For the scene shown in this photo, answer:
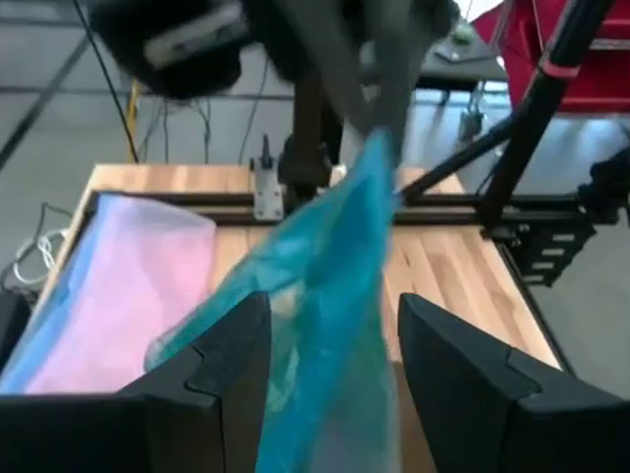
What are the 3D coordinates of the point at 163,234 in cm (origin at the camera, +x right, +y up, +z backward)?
(-25.1, 0.3, -69.6)

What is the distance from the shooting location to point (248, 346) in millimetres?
75

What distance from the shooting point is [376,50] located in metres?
0.134

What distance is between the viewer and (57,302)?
0.589 m

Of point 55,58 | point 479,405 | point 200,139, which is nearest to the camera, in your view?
point 479,405

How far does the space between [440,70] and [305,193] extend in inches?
20.02

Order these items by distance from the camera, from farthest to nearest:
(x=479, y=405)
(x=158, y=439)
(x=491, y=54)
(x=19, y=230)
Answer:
(x=19, y=230), (x=491, y=54), (x=479, y=405), (x=158, y=439)

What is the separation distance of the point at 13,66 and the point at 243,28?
11.088ft

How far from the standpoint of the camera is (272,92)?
2.866 meters

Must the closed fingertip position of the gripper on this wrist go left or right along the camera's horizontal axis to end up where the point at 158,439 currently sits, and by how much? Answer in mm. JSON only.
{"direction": "left", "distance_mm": 21}

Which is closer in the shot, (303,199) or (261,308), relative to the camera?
(261,308)

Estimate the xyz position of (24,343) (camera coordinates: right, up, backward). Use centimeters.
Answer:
(-38.4, -14.1, -54.4)

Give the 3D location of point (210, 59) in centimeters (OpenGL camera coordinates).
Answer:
(-4.7, 7.9, -19.0)

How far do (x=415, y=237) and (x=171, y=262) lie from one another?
43.6 centimetres

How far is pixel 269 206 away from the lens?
78.5cm

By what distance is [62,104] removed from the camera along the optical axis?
2481mm

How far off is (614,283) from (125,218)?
1984 mm

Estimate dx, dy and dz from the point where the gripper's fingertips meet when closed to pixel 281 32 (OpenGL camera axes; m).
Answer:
(-0.020, 0.098, -0.052)

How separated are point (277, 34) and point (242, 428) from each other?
0.143 meters

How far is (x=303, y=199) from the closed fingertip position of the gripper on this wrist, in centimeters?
64.3

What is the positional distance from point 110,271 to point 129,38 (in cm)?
52.7

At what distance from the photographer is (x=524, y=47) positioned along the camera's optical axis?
1845 mm

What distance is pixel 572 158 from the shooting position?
243.9 cm

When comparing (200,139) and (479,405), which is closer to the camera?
(479,405)

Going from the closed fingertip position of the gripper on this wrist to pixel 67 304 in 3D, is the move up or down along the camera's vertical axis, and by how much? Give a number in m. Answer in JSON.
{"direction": "down", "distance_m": 0.075}

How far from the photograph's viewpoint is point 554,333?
0.702 m

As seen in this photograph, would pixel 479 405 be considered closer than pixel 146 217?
Yes
